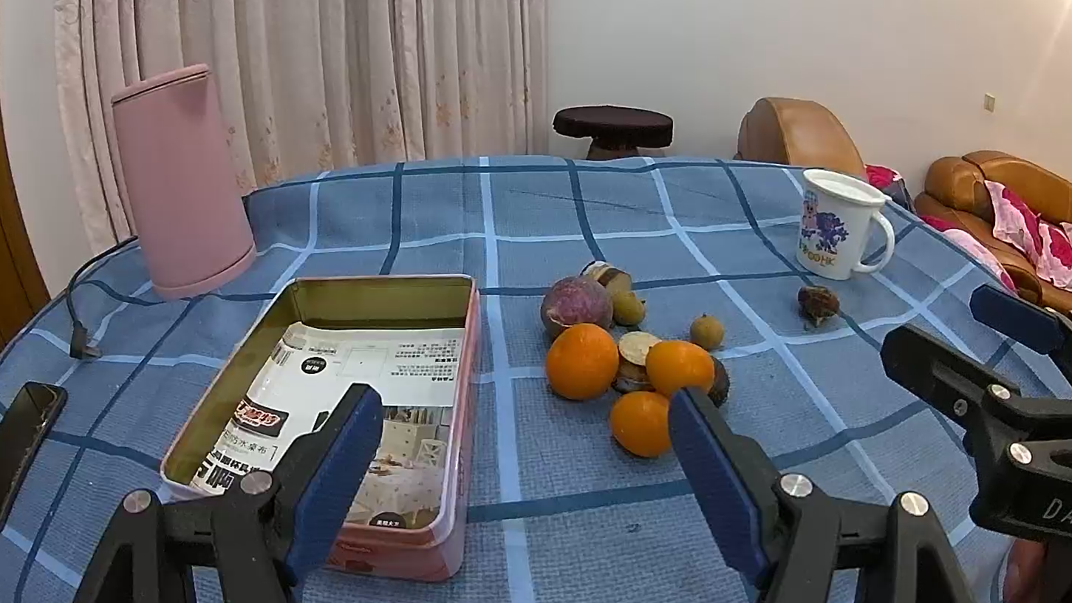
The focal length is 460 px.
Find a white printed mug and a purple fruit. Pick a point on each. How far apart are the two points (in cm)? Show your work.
White printed mug: pixel (840, 205), depth ≈ 36.4 cm
Purple fruit: pixel (573, 298), depth ≈ 30.2 cm
Gap in the image plane ≈ 29.0 cm
Depth gap = 36.4 - 30.2 = 6.2 cm
Distance = sqrt(gap in the image plane^2 + depth gap^2) = sqrt(29.0^2 + 6.2^2) = 29.7 cm
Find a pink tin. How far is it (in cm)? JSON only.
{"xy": [429, 553], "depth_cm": 15.3}
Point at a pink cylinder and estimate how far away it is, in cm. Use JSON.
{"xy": [191, 225], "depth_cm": 36.7}
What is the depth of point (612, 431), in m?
0.236
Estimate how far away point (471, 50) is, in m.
1.934
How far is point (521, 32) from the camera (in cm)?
221.6
